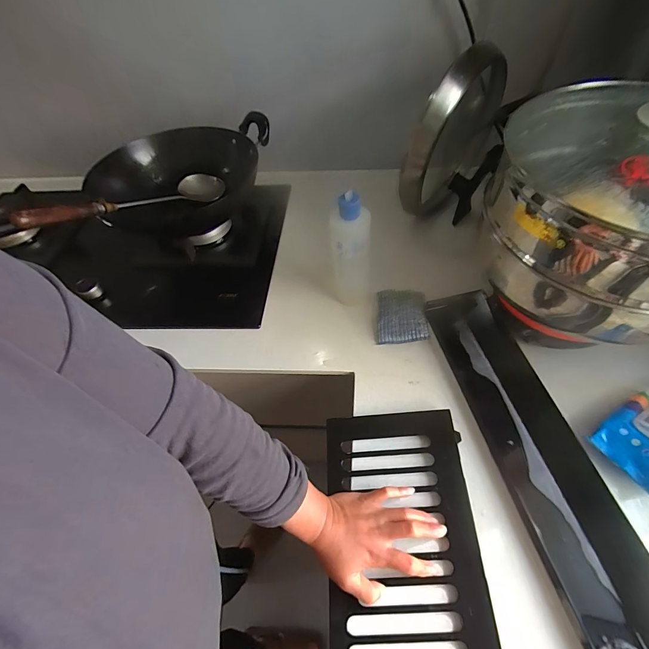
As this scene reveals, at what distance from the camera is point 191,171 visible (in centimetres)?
77.5

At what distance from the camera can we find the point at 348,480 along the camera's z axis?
45.8 centimetres

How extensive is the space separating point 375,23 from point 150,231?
0.571 m

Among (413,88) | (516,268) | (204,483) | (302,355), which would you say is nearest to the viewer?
(204,483)

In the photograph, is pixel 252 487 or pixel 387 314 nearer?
pixel 252 487

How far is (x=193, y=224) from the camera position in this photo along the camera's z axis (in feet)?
2.148

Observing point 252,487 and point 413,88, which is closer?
point 252,487

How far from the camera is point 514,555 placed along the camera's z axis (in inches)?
15.23

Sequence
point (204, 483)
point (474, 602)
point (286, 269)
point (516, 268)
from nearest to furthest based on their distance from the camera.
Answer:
point (204, 483) < point (474, 602) < point (516, 268) < point (286, 269)

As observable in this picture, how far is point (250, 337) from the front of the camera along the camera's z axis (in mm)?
630

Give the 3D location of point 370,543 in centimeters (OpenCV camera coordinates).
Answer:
(5.5, 26.2, 39.0)

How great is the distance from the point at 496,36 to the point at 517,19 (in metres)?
0.050

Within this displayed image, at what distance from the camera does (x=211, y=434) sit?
0.299m

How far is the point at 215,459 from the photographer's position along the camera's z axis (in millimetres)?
309

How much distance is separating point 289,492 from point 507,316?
0.460 metres

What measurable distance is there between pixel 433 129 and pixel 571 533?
63.1 cm

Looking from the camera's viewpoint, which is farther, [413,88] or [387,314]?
[413,88]

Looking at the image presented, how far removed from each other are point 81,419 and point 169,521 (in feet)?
0.335

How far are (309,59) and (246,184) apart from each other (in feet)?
0.945

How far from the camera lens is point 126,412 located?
0.786 feet

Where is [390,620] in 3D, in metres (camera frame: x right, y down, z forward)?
(0.075, 0.337, 0.367)

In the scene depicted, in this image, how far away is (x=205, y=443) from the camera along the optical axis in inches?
11.74

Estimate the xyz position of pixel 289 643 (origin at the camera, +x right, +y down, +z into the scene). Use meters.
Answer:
(-0.102, 0.948, 0.973)
